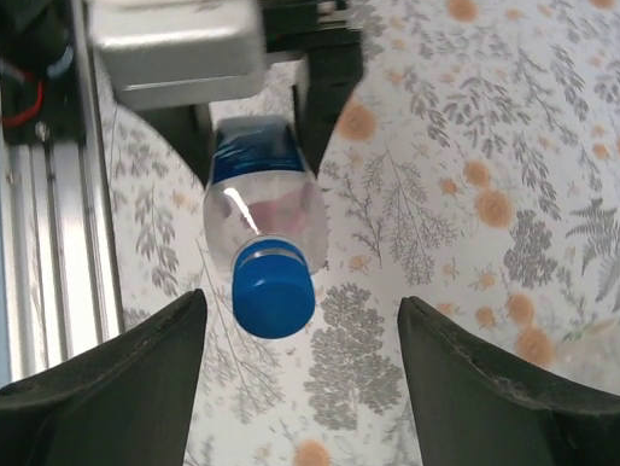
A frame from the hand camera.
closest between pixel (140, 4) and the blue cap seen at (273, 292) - Pixel (140, 4).
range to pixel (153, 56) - 116 mm.
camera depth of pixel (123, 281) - 420 mm.
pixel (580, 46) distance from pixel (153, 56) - 637 mm.
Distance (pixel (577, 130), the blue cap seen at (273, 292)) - 521 mm.
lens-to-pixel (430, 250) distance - 474 mm.
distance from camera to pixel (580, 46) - 594 mm.
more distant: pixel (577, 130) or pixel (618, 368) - Pixel (577, 130).
